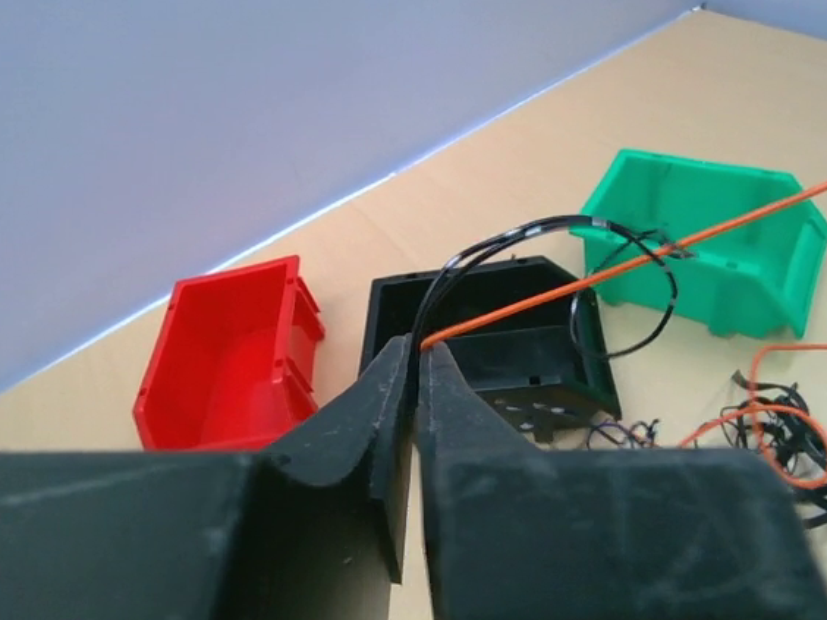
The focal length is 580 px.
State whether the red plastic bin @ <228, 374> appears to the left or right of the gripper in the photo.
(A) right (B) left
B

In the camera view, which horizontal direction from the green bin @ <750, 279> is the gripper in?
(A) left (B) right
A

For moving the green bin @ <750, 279> to the red plastic bin @ <228, 374>, state the direction in the image: up or down.
(A) up (B) down
B

